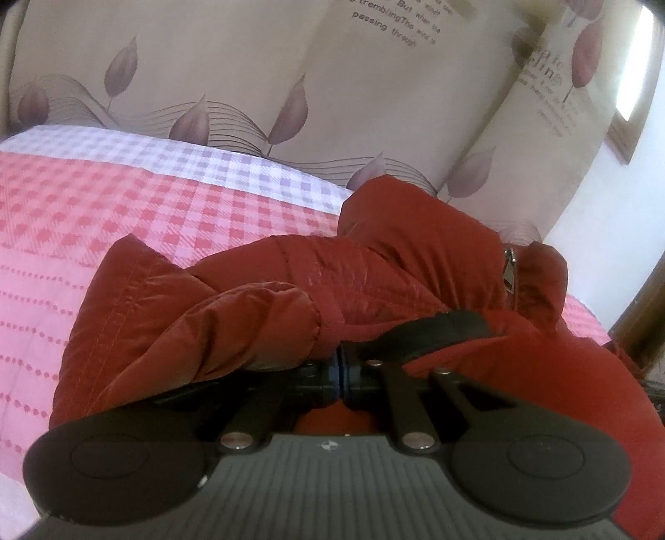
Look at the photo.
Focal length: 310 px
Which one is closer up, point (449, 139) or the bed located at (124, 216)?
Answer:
The bed located at (124, 216)
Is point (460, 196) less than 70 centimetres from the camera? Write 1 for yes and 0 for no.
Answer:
1
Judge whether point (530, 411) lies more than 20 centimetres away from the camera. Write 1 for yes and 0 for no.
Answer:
0
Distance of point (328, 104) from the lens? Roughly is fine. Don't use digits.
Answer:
Thirty-three centimetres
